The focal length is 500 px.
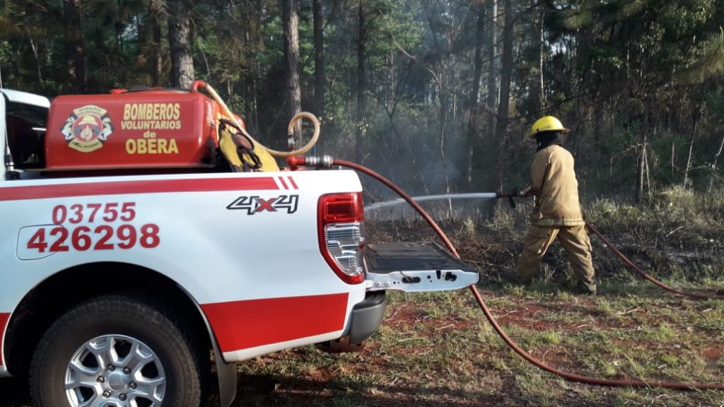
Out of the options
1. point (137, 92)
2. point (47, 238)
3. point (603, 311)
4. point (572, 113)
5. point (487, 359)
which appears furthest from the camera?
point (572, 113)

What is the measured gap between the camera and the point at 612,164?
13.8 m

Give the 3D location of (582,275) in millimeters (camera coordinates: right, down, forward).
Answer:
(2398, 789, 5492)

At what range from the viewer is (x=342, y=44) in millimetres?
24578

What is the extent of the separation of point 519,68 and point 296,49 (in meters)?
6.73

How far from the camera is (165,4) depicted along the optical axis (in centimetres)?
955

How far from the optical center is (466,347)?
4.12m

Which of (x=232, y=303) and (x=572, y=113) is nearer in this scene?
(x=232, y=303)

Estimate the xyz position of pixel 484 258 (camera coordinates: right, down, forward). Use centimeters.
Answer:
(161, 72, 661)

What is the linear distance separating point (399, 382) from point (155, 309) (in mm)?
1764

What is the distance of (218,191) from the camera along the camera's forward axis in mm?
2646

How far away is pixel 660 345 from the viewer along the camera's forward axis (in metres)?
4.10

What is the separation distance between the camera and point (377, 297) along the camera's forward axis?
2936 mm

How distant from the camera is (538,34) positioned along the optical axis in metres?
12.8

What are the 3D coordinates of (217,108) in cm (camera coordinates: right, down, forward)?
(-98, -65, 343)

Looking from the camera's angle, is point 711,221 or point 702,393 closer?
point 702,393

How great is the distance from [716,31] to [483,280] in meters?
6.28

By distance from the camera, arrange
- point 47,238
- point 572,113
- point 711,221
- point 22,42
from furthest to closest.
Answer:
point 22,42
point 572,113
point 711,221
point 47,238

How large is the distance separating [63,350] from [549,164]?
4801 mm

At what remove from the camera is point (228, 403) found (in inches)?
109

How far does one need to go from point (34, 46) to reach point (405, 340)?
19845 millimetres

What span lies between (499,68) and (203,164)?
14.8 m
